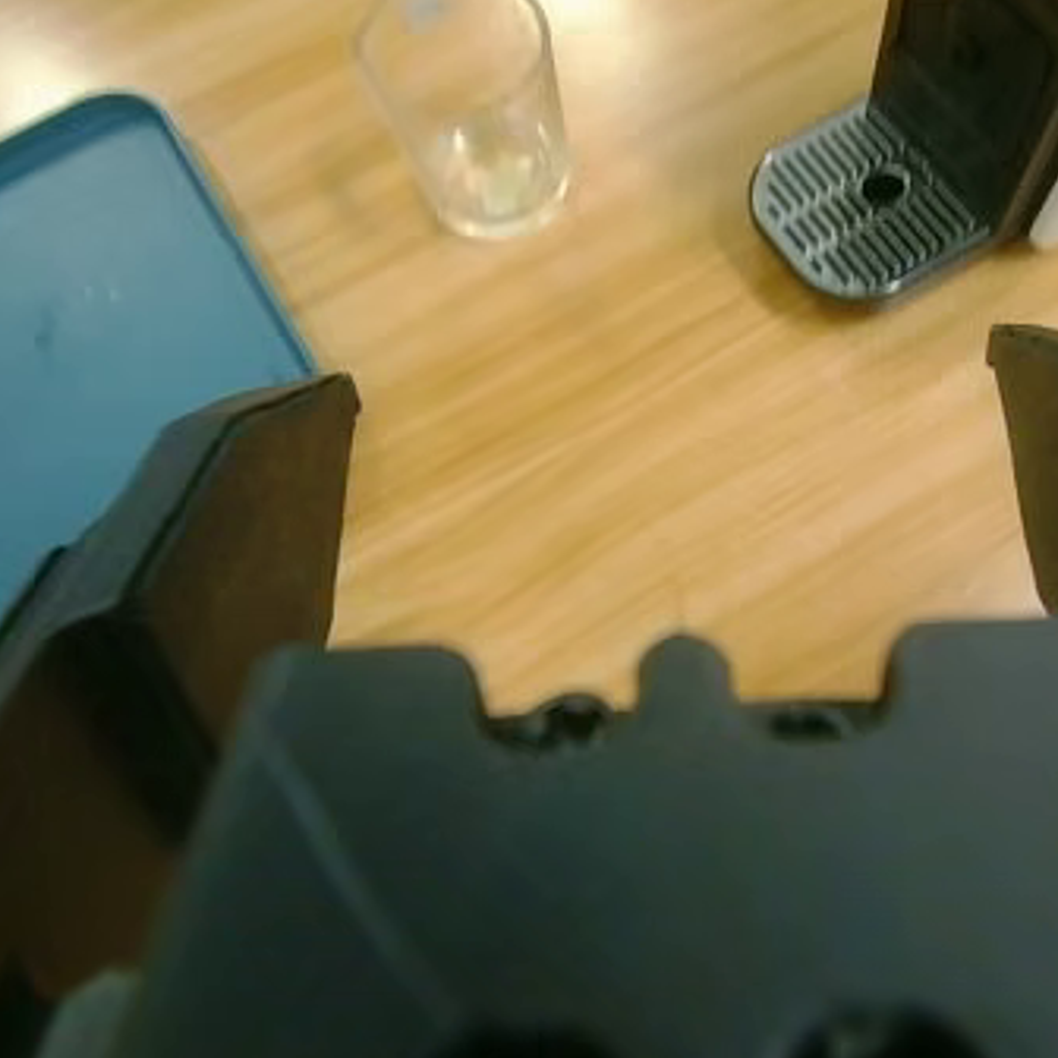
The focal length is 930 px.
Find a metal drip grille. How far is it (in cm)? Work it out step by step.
Location: (851, 199)
Edge pixels: (797, 137), (914, 277)
Size in the image = √((914 − 797)² + (277 − 137)²) = 182 px
True size ≈ 7.8 cm
Depth = focal length × true size / size in the image = 930 × 7.8 / 182 = 39.9 cm
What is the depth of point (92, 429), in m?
0.385
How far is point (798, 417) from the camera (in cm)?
37.2
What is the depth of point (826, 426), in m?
0.370
